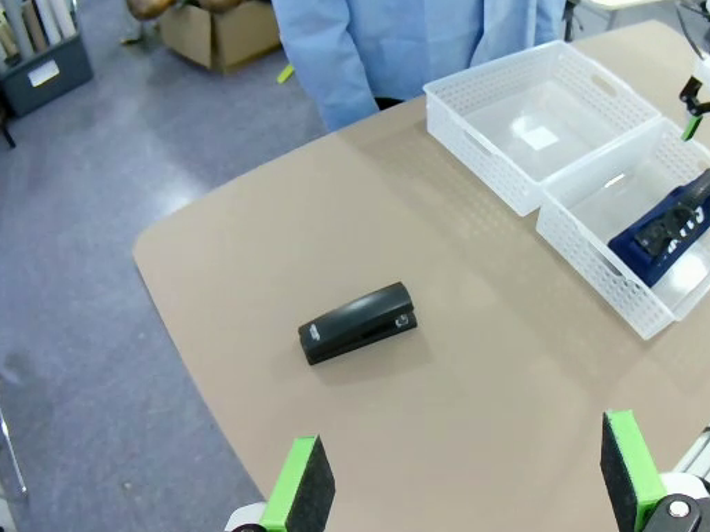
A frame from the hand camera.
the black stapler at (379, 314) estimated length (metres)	0.114
